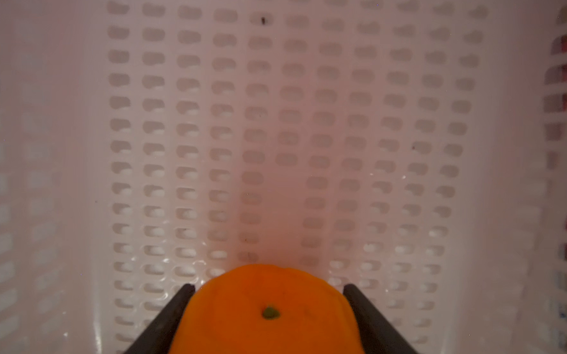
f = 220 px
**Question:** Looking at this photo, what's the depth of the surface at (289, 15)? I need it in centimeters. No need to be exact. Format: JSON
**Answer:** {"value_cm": 9}

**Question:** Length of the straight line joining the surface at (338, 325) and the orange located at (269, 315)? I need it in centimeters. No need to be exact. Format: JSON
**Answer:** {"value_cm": 2}

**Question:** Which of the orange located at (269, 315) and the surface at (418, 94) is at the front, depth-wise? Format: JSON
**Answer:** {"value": "orange located at (269, 315)"}

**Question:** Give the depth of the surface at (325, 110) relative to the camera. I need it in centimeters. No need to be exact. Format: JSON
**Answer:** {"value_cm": 10}

